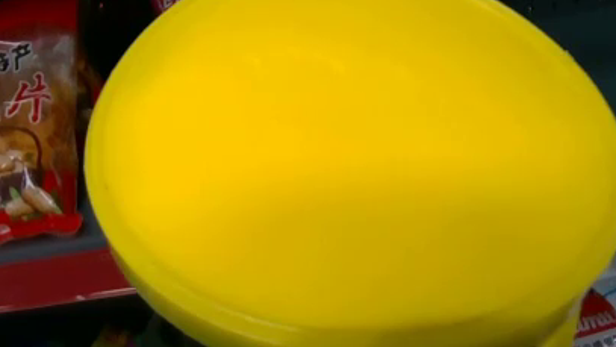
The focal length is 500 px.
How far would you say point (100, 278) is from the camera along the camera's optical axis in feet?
1.260

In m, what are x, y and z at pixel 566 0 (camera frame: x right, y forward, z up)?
(0.301, 0.600, 0.199)

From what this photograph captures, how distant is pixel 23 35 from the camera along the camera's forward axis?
48.1cm

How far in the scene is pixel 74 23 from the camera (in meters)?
0.509

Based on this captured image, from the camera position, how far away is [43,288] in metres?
0.392

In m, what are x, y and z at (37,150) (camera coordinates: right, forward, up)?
(-0.239, 0.431, 0.019)

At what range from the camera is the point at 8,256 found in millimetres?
402

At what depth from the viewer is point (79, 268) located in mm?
387

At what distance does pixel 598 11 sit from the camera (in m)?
0.594

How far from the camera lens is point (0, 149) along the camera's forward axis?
42.9 cm

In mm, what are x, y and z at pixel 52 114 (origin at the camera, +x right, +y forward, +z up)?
(-237, 456, 54)

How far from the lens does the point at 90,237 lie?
391mm
